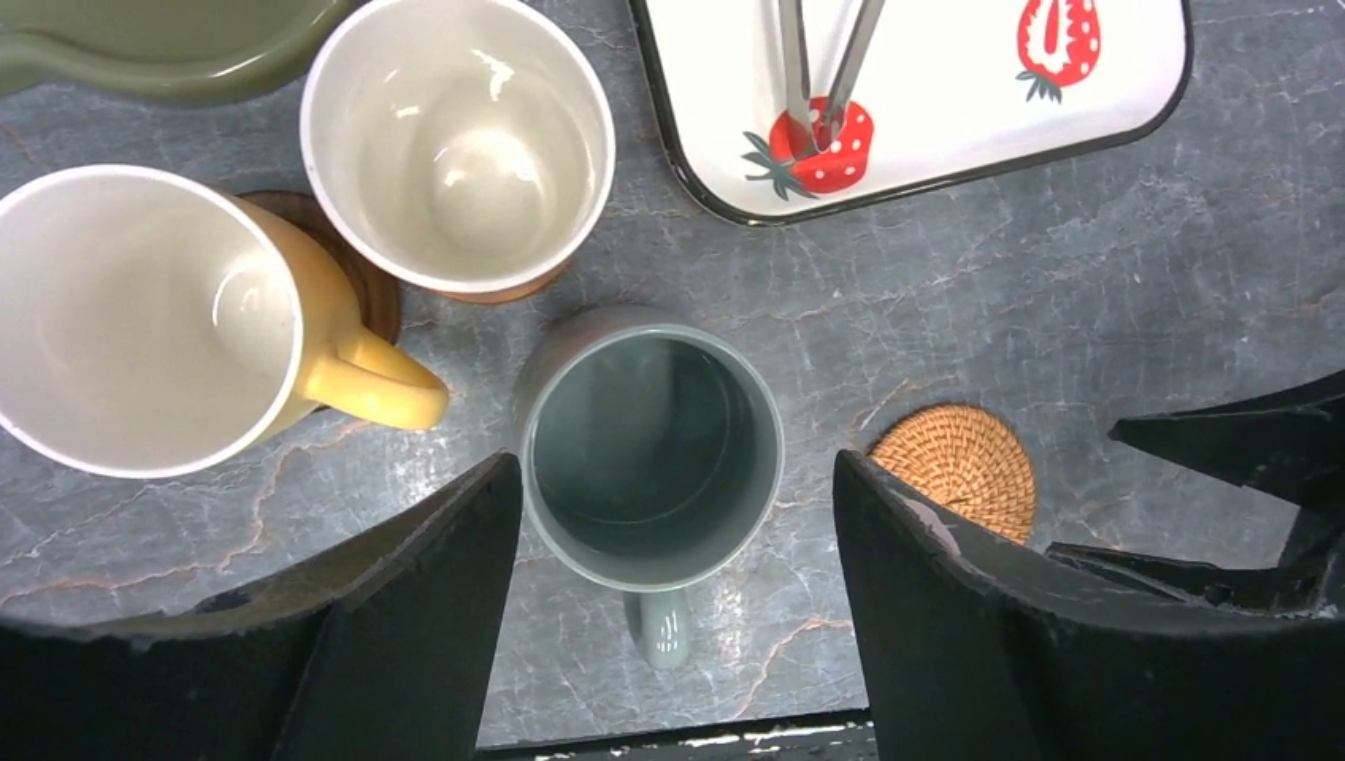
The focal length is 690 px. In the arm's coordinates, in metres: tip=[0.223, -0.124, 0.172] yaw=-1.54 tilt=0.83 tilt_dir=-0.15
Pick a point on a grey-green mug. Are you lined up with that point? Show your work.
Grey-green mug: at (646, 416)
Where the gripper would land, going straight down: (607, 399)
Offset right in the picture ≈ 0.018 m
Offset up in the picture ≈ -0.008 m
Picture right, in the arm's axes = (cos(yaw), sin(yaw)) = (cos(-1.54), sin(-1.54)) = (0.031, -1.000)
Picture up, in the arm's axes = (-sin(yaw), cos(yaw)) = (1.000, 0.031)
Move = offset right × picture right + offset up × picture up = 0.018 × (0.031, -1.000) + (-0.008) × (1.000, 0.031) = (-0.007, -0.018) m
Goal = tip + move = (0.223, -0.124) + (-0.007, -0.018) = (0.216, -0.142) m
Distance to move = √((-0.007)² + (-0.018)²) = 0.019 m
Lined up (within 0.02 m)? 0.019 < 0.02, so yes
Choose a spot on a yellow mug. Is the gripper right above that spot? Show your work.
Yellow mug: at (184, 336)
Where the gripper would land, going straight down: (607, 399)
Offset right in the picture ≈ -0.151 m
Offset up in the picture ≈ 0.030 m
Picture right, in the arm's axes = (cos(yaw), sin(yaw)) = (cos(-1.54), sin(-1.54)) = (0.031, -1.000)
Picture up, in the arm's axes = (-sin(yaw), cos(yaw)) = (1.000, 0.031)
Move = offset right × picture right + offset up × picture up = -0.151 × (0.031, -1.000) + 0.030 × (1.000, 0.031) = (0.025, 0.152) m
Goal = tip + move = (0.223, -0.124) + (0.025, 0.152) = (0.248, 0.028) m
Distance to move = √(0.025² + 0.152²) = 0.154 m
Lined up (within 0.02 m)? 0.154 ≥ 0.02, so no
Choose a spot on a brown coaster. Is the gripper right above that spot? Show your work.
Brown coaster: at (950, 451)
Where the gripper would land, going straight down: (607, 399)
Offset right in the picture ≈ 0.170 m
Offset up in the picture ≈ -0.029 m
Picture right, in the arm's axes = (cos(yaw), sin(yaw)) = (cos(-1.54), sin(-1.54)) = (0.031, -1.000)
Picture up, in the arm's axes = (-sin(yaw), cos(yaw)) = (1.000, 0.031)
Move = offset right × picture right + offset up × picture up = 0.170 × (0.031, -1.000) + (-0.029) × (1.000, 0.031) = (-0.024, -0.171) m
Goal = tip + move = (0.223, -0.124) + (-0.024, -0.171) = (0.199, -0.295) m
Distance to move = √((-0.024)² + (-0.171)²) = 0.173 m
Lined up (within 0.02 m)? 0.173 ≥ 0.02, so no
